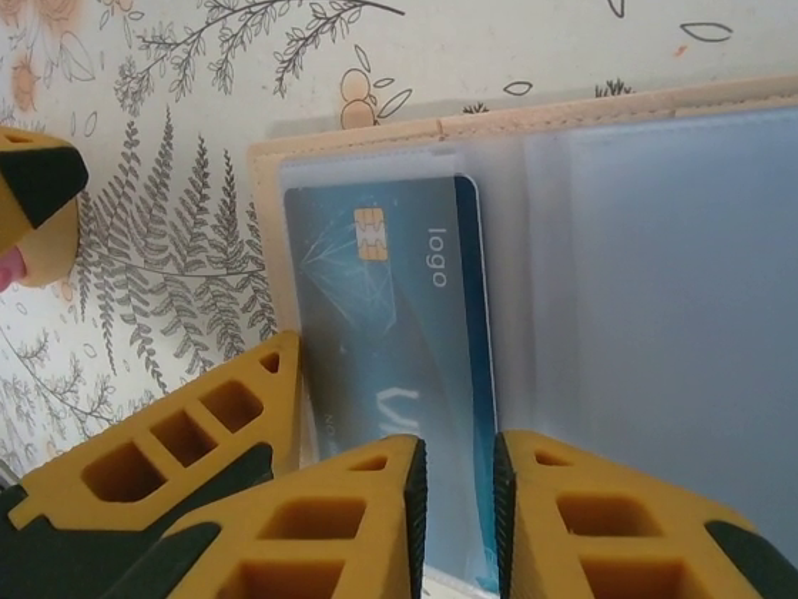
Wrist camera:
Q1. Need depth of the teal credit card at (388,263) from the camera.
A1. 116 millimetres

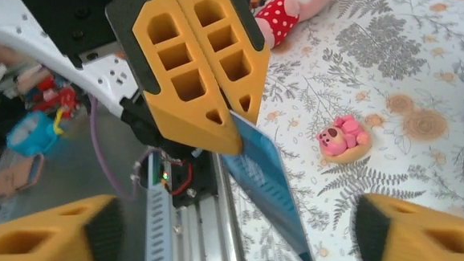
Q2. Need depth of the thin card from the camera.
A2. 117 millimetres

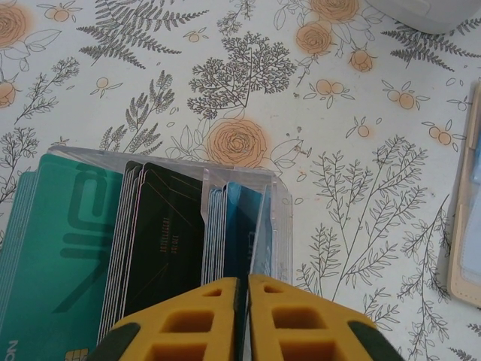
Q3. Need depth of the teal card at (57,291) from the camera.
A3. 111 millimetres

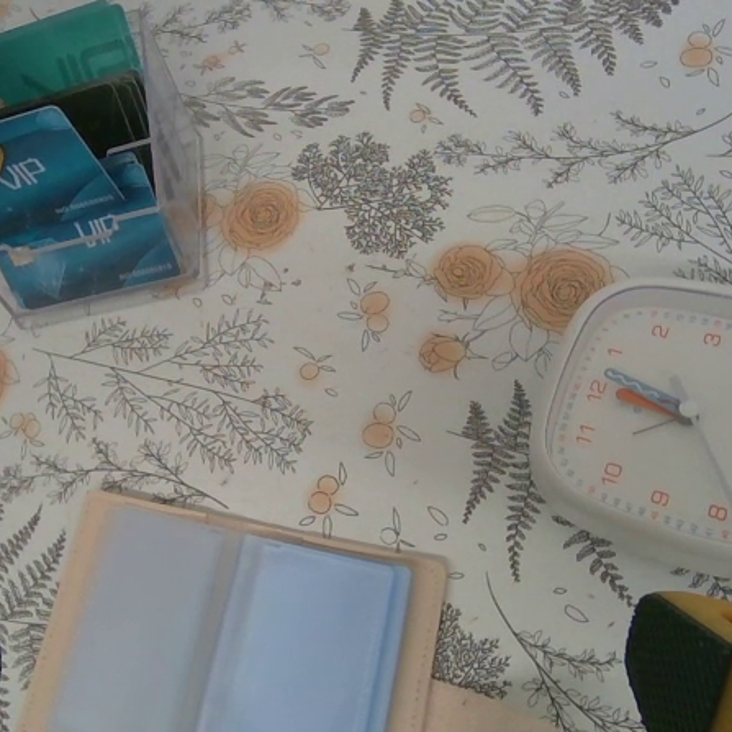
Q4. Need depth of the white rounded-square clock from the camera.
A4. 211 millimetres

